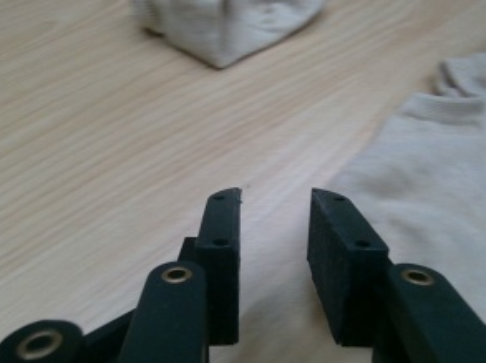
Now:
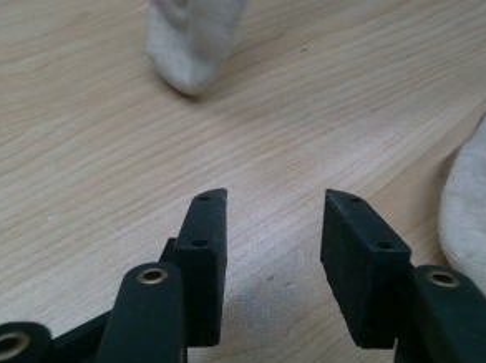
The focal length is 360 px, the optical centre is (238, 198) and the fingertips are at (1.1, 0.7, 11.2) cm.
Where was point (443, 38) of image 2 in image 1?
[351, 42]
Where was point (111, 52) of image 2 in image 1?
[11, 85]
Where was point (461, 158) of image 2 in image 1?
[340, 177]
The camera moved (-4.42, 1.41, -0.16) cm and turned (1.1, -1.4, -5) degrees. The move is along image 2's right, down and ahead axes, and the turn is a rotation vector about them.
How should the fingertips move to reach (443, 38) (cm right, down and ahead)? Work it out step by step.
In image 1: (351, 42)
Lens distortion: small
Without the rotation = (351, 42) rotated by (-1.1, 1.4, 5) degrees = (373, 60)
Parallax in x = 373 - 443 = -70 px
Pixels from centre = 373 - 238 = 135 px
Depth = (focal length * move right - pixels from centre * move ahead) / parallax = (360 * (-4.42) - 135 * (-0.16)) / (-70) = (-1591.2 - (-21.6)) / (-70) = -1569.6 / (-70) = 22.4 cm
Right of the camera ~ 12.9 cm
Down from the camera ~ -10.0 cm
Offset = (right, down, depth) - fingertips = (12.9, -10.0, 22.4) - (1.1, 0.7, 11.2) = (11.8, -10.7, 11.2) cm
Between the fingers? no
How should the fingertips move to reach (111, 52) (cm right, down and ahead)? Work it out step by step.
In image 1: (11, 85)
Lens distortion: small
Without the rotation = (11, 85) rotated by (-1.1, 1.4, 5) degrees = (35, 76)
Parallax in x = 35 - 111 = -76 px
Pixels from centre = 35 - 238 = -203 px
Depth = (focal length * move right - pixels from centre * move ahead) / parallax = (360 * (-4.42) - (-203) * (-0.16)) / (-76) = (-1591.2 - 32.48) / (-76) = -1623.68 / (-76) = 21.4 cm
Right of the camera = (x - centre x) * depth / focal length = (111 - 238) * 21.4 / 360 = -7.5 cm
Down from the camera = (y - centre y) * depth / focal length = (52 - 198) * 21.4 / 360 = -8.7 cm
Offset = (right, down, depth) - fingertips = (-7.5, -8.7, 21.4) - (1.1, 0.7, 11.2) = (-8.6, -9.4, 10.2) cm
Between the fingers? no
